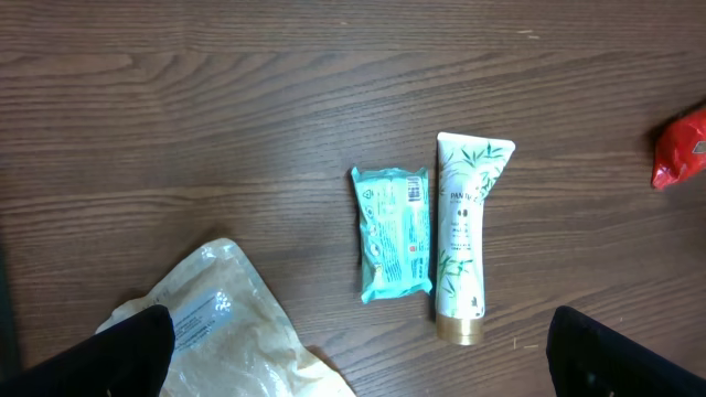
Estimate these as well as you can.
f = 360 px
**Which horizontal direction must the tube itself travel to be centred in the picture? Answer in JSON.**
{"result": "left"}

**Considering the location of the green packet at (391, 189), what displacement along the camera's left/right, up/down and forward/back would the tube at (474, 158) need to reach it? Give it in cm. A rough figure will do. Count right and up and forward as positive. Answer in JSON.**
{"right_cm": -9, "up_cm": -3, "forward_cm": -1}

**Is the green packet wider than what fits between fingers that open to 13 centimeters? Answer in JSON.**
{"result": false}

